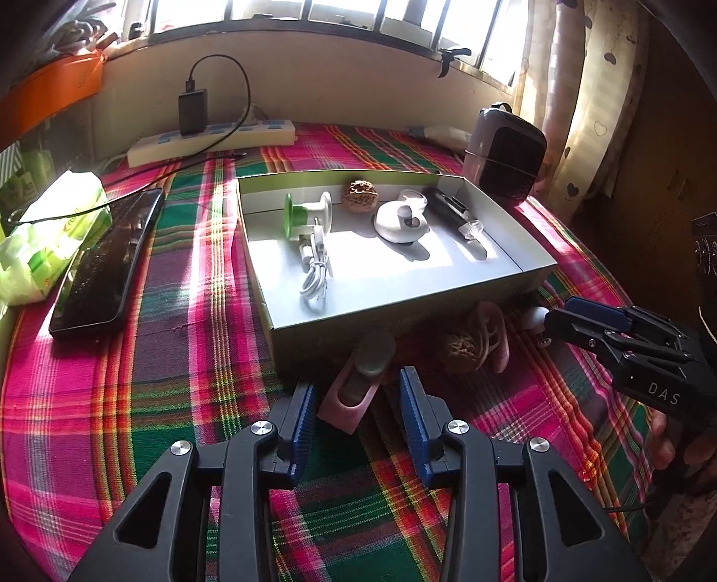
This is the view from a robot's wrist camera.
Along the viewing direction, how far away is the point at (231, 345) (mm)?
I'd say 134 mm.
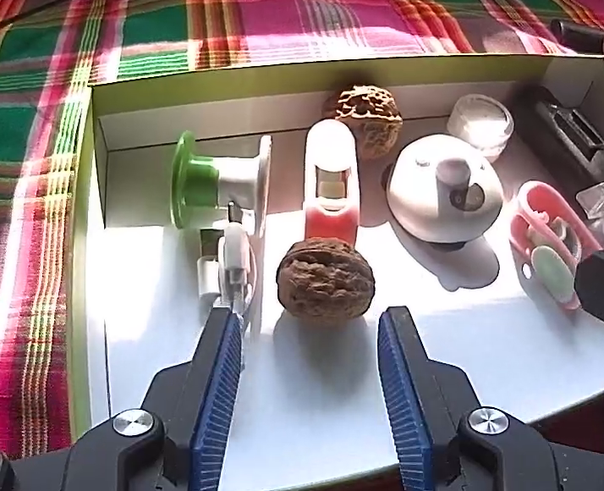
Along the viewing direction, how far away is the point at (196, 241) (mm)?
I'd say 180 mm.
